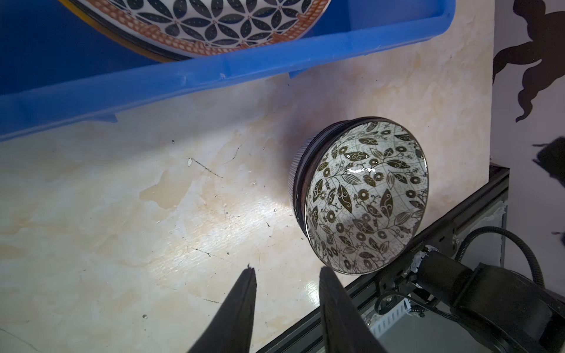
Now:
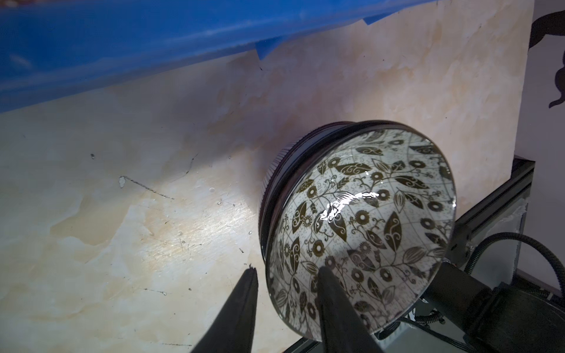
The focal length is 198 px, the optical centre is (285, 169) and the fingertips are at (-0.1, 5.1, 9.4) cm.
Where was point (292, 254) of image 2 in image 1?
[313, 217]
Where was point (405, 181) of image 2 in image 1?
[393, 163]
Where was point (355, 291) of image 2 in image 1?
[359, 246]
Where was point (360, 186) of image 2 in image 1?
[361, 170]
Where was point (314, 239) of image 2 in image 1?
[327, 209]
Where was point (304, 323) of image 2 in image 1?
[326, 257]
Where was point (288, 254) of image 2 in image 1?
[311, 215]
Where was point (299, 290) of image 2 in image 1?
[320, 238]
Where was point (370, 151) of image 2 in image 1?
[368, 141]
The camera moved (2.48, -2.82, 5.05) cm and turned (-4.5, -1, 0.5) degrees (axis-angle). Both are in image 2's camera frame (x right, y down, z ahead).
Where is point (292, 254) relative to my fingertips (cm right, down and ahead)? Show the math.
Match in image 1: (313, 217)
Lens distortion: small
Without the rotation = (313, 217) rotated by (4.5, 1, -0.5) degrees = (316, 201)
Shift in y = 201 - 254 = -53 px
Pixels from centre = 201 - 169 = 32 px
Depth = (focal length × move down - pixels from centre × move ahead) / shift = (198 × (-2.82) - 32 × 5.05) / (-53) = (-558.36 - 161.6) / (-53) = -719.96 / (-53) = 13.6 cm
Right of the camera ≈ 0.5 cm
Down from the camera ≈ 5.5 cm
From the fingertips = (right, down, depth) - fingertips = (0.5, 5.5, 13.6) - (-0.1, 5.1, 9.4) = (0.6, 0.4, 4.2) cm
Would the fingertips close on that exact spot? no
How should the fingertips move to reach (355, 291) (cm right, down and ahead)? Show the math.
Match in image 1: (359, 246)
Lens distortion: small
Without the rotation = (359, 246) rotated by (4.5, 1, -0.5) degrees = (362, 228)
Shift in y = 228 - 291 = -63 px
Pixels from centre = 228 - 169 = 59 px
Depth = (focal length × move down - pixels from centre × move ahead) / shift = (198 × (-2.82) - 59 × 5.05) / (-63) = (-558.36 - 297.95) / (-63) = -856.31 / (-63) = 13.6 cm
Right of the camera ≈ 4.8 cm
Down from the camera ≈ 7.8 cm
From the fingertips = (right, down, depth) - fingertips = (4.8, 7.8, 13.6) - (-0.1, 5.1, 9.4) = (4.9, 2.7, 4.2) cm
Would the fingertips close on that exact spot? no
